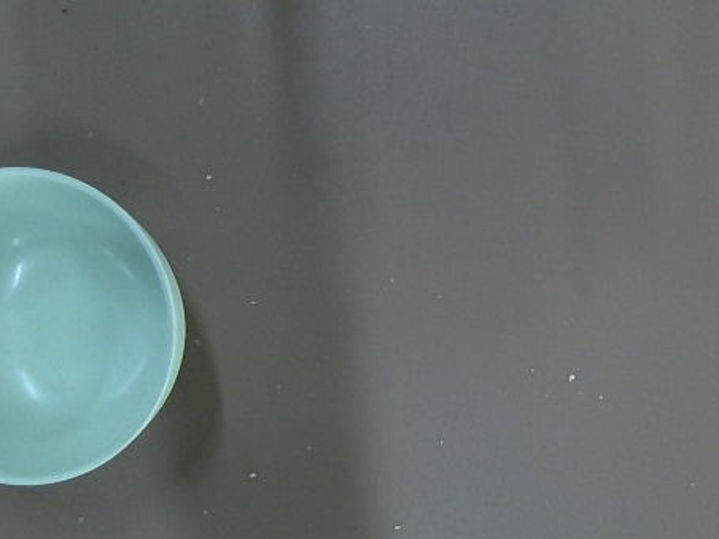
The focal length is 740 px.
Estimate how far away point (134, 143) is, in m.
0.36
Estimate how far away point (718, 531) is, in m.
0.37
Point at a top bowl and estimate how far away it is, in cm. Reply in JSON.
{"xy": [59, 320], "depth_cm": 36.1}
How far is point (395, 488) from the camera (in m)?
0.37
